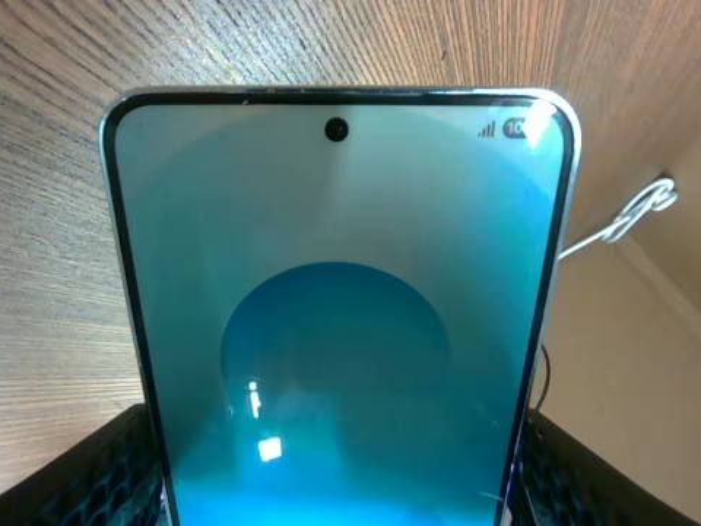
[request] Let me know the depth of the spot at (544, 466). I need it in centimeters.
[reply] 8.1
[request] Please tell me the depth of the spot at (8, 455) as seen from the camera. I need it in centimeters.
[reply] 26.8
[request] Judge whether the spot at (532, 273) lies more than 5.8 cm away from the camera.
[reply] yes
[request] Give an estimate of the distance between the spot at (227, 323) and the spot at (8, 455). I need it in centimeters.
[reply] 27.8
